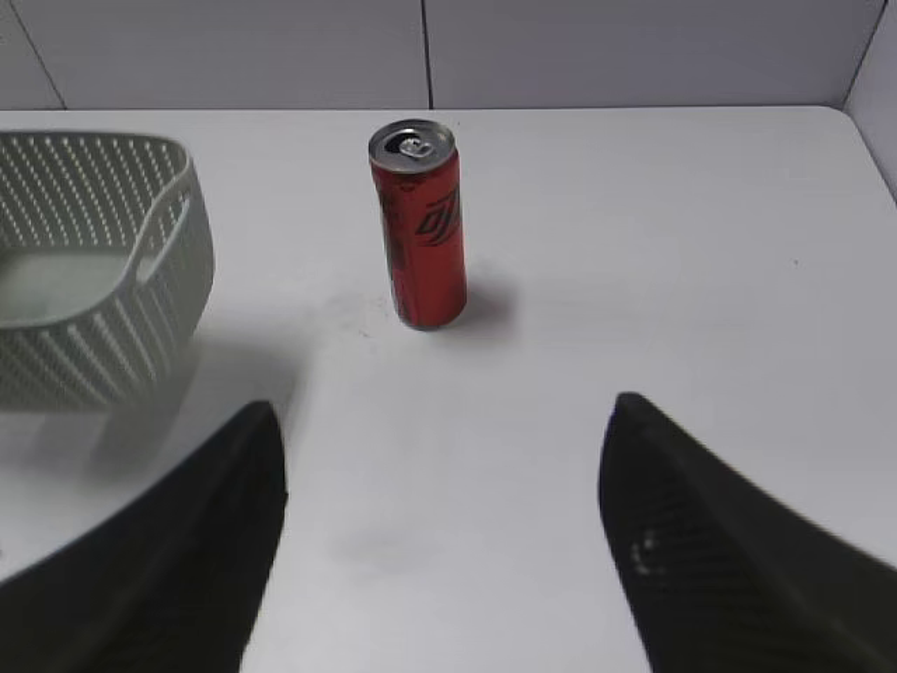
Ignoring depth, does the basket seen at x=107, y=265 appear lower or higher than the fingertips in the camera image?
Higher.
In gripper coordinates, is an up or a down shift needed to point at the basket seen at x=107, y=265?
Down.
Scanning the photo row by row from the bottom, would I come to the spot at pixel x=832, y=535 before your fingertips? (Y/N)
Y.
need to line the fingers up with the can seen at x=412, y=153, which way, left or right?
Left.
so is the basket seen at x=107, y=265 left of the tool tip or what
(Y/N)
Y.
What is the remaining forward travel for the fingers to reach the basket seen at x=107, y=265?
341 millimetres.
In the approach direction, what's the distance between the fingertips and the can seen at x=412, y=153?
306 millimetres.
